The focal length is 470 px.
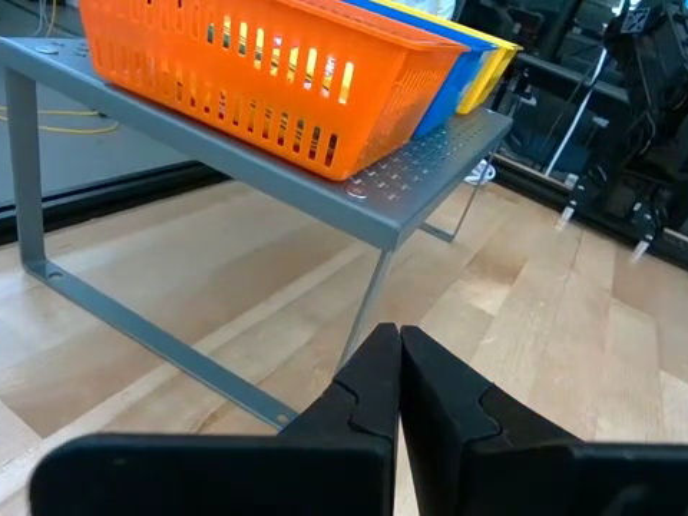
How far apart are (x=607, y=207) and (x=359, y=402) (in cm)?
70.5

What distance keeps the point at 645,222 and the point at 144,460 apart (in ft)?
2.468

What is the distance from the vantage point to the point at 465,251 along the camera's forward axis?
47.0cm

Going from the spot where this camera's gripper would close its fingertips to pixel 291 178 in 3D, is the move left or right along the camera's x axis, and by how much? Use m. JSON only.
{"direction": "left", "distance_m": 0.033}

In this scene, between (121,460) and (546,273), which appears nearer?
(121,460)

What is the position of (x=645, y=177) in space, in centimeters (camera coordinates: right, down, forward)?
(41.5, -11.1, 63.1)

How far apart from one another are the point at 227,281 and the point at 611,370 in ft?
1.023

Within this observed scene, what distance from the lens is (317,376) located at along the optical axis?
296mm

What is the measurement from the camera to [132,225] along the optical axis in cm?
38.5

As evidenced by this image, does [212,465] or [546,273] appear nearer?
[212,465]

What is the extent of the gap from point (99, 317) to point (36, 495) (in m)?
0.282

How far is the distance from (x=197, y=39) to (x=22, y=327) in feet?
0.631

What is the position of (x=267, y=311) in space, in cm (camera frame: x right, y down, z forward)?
(-5.5, 3.9, 33.6)

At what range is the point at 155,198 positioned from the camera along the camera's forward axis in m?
0.438

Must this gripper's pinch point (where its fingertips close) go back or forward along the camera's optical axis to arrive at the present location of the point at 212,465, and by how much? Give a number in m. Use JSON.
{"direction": "back", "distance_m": 0.073}

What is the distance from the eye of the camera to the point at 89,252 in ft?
1.121

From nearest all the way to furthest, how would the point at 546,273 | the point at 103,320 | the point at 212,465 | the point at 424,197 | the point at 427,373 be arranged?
the point at 212,465 → the point at 427,373 → the point at 424,197 → the point at 103,320 → the point at 546,273

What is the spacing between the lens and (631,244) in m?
0.638

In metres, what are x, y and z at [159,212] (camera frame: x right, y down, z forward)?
(-0.162, -0.040, 0.410)

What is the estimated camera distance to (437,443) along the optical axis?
71mm

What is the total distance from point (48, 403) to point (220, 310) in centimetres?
11.8

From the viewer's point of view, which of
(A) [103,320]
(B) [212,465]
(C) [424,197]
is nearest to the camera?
(B) [212,465]

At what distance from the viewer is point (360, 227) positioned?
183mm

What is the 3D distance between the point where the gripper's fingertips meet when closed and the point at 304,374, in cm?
19.7

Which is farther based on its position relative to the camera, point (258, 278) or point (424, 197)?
point (258, 278)

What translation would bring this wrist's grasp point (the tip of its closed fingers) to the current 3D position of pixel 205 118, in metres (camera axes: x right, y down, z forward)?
(-0.074, -0.084, 0.101)

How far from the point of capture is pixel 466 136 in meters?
0.312
